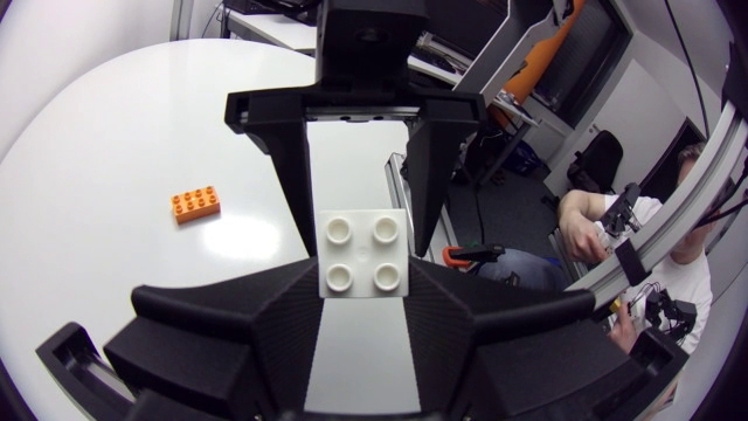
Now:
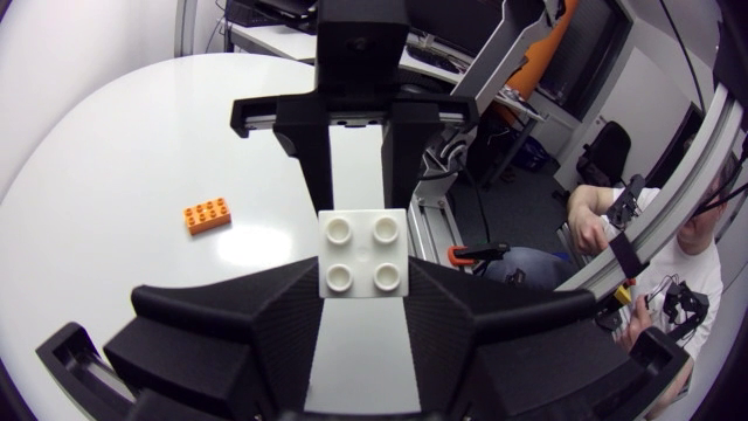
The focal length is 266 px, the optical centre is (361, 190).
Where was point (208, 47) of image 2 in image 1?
[204, 32]
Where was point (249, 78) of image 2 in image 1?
[244, 67]
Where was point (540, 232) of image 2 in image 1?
[528, 236]
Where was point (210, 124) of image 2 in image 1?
[203, 113]
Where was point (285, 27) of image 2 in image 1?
[283, 16]
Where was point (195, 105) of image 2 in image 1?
[188, 90]
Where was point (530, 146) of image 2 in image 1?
[521, 150]
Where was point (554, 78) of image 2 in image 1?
[549, 85]
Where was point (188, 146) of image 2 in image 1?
[179, 131]
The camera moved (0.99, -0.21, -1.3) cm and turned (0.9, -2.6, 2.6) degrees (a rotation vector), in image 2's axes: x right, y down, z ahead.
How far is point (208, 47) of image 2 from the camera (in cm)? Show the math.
In image 1: (204, 32)
Lens distortion: too large to triangulate
Depth by eye: about 111.3 cm
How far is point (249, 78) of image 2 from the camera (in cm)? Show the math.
In image 1: (244, 67)
Lens distortion: too large to triangulate
Depth by eye: about 63.4 cm
